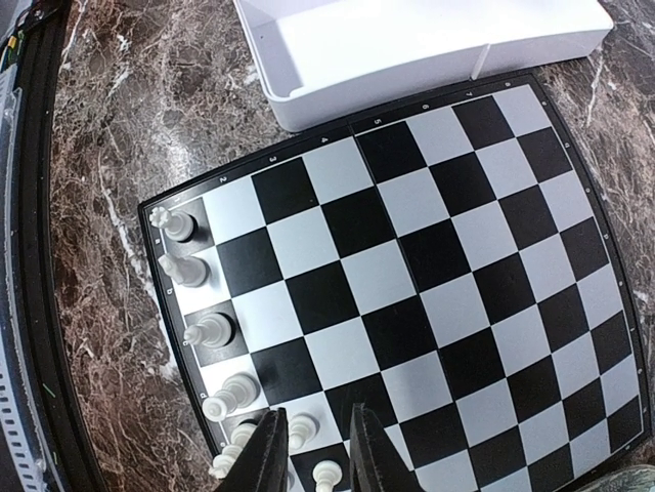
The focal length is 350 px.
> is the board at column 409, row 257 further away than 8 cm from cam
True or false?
true
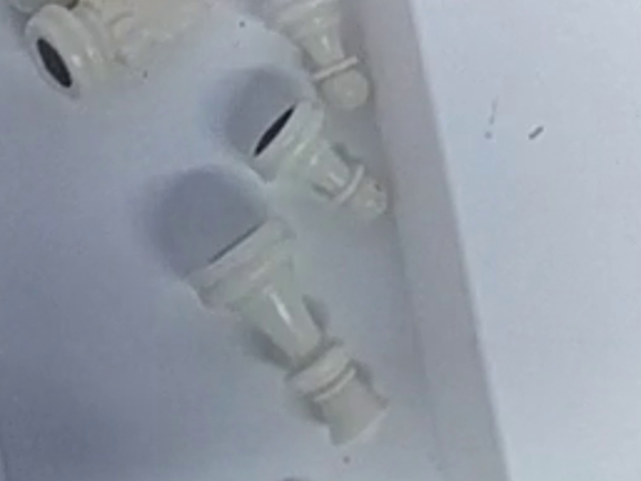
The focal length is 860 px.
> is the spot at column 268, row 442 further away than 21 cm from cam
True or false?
false
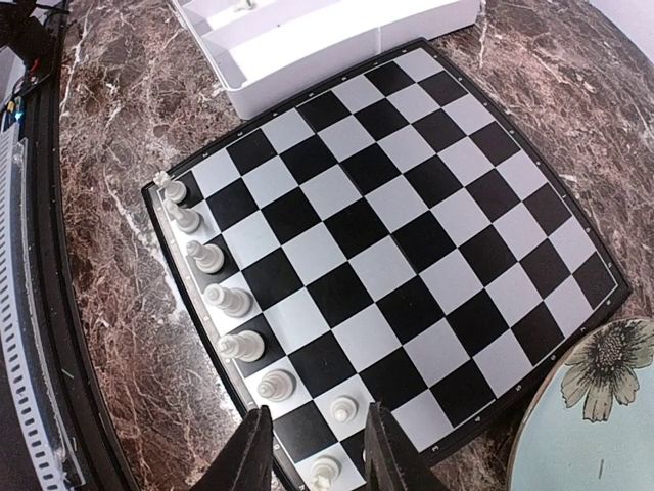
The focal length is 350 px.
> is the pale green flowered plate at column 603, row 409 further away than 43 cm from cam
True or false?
false
